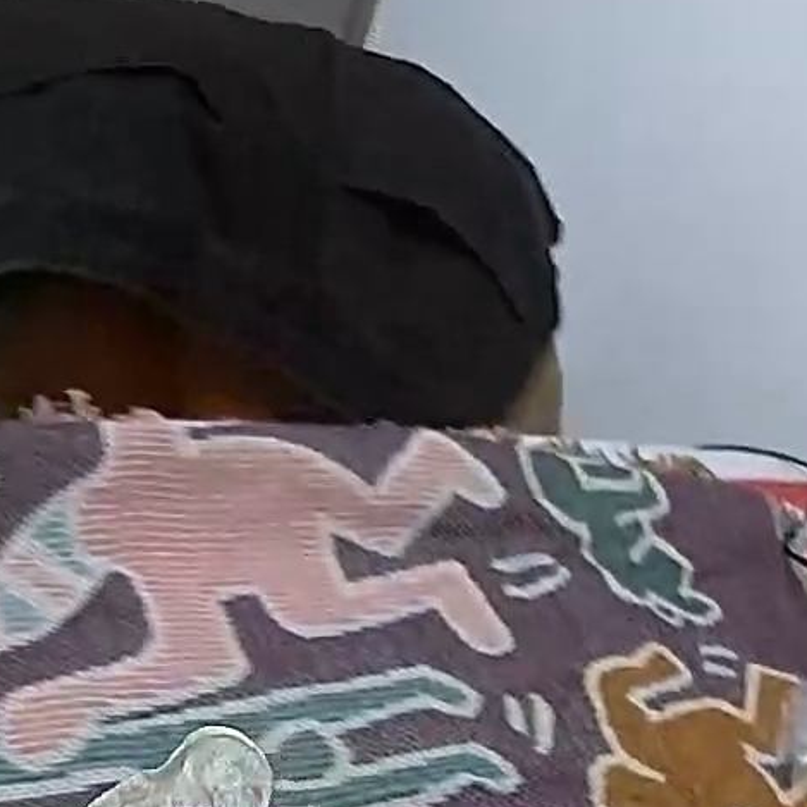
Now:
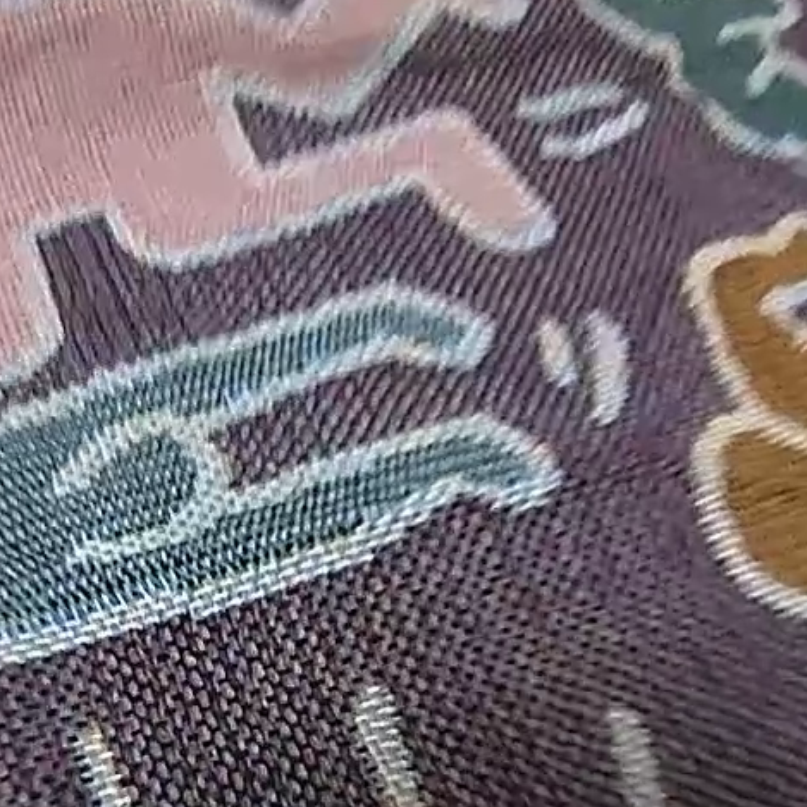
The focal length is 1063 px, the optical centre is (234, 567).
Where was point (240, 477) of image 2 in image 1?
[356, 759]
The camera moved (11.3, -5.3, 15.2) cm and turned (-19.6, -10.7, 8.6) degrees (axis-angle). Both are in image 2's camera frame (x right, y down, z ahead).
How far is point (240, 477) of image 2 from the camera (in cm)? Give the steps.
Match in image 1: (356, 759)
Lens distortion: small
With the camera's turn undone = (356, 759) rotated by (19.6, 10.7, -8.6) degrees = (566, 355)
Parallax in x = 566 - 240 = 326 px
Pixels from centre = 566 - 234 = 332 px
Depth = (focal length * move right - pixels from centre * move ahead) / parallax = (1063 * 11.3 - 332 * 15.2) / 326 = (12011.9 - 5046.4) / 326 = 6965.5 / 326 = 21.4 cm
